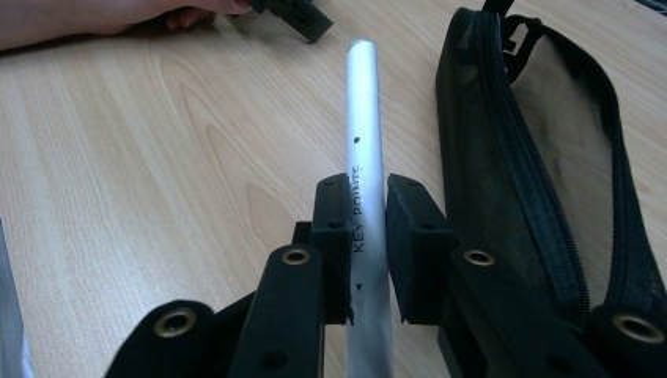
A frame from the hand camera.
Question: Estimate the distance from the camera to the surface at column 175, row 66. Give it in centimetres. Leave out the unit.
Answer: 27.0

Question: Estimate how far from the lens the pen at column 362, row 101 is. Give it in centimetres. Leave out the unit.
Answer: 13.4

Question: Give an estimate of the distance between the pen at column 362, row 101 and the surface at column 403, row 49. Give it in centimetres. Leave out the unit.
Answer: 19.7

